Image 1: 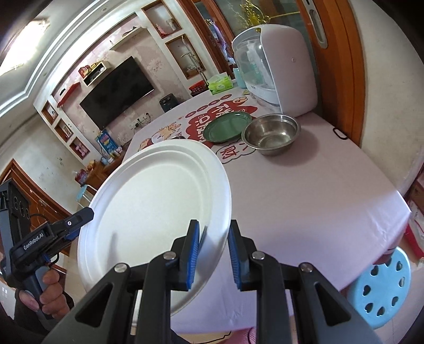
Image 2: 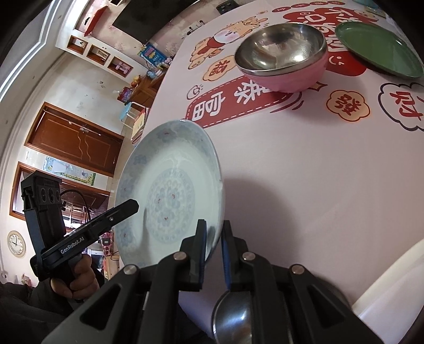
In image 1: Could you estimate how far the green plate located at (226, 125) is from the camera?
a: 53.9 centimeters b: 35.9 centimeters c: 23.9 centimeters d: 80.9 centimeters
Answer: a
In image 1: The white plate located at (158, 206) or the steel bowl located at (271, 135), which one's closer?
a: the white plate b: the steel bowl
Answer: a
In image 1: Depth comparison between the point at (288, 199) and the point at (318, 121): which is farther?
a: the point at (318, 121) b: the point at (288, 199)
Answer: a
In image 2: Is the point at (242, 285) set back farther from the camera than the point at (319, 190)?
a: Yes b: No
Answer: b
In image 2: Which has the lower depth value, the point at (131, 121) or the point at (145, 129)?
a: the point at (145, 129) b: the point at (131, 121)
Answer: a
